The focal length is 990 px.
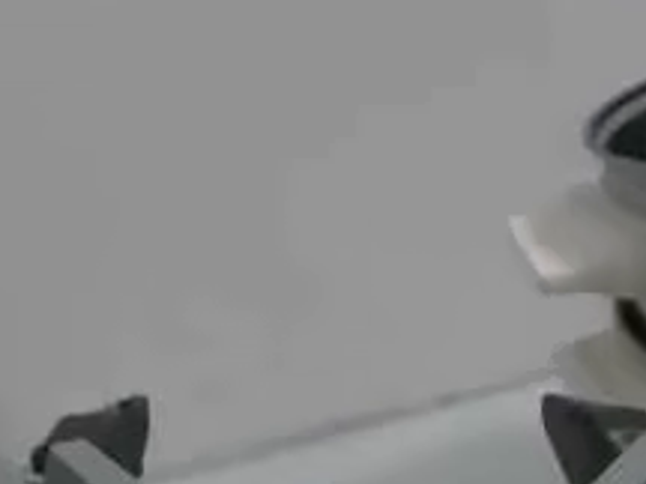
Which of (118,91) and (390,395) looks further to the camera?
(390,395)

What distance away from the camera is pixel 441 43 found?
2.107 ft

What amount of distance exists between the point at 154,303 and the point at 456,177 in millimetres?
225

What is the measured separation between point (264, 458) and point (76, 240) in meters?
0.201

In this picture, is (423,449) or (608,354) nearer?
(608,354)

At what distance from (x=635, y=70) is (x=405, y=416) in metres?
0.283

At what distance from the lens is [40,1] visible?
63.2 centimetres

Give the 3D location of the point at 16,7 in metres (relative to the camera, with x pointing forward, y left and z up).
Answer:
(0.633, 0.202, 0.154)

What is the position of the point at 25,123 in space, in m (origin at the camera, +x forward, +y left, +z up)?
(0.652, 0.200, 0.080)

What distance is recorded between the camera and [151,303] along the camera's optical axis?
2.242ft

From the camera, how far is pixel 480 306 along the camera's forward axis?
68.6cm

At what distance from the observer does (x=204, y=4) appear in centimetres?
63.4

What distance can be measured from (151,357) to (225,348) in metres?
0.053

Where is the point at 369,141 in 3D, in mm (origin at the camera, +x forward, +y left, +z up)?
(658, -31, 68)

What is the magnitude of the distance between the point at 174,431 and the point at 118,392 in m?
0.049

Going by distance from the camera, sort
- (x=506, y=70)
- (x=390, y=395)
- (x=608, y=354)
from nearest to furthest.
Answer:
(x=608, y=354) < (x=506, y=70) < (x=390, y=395)

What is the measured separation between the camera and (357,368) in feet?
2.286

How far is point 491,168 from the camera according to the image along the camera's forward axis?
663mm

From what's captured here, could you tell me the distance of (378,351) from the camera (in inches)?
27.31

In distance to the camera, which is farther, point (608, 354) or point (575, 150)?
point (575, 150)

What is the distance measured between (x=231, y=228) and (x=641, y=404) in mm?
372

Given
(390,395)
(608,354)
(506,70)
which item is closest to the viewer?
(608,354)

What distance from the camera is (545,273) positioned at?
0.332 metres
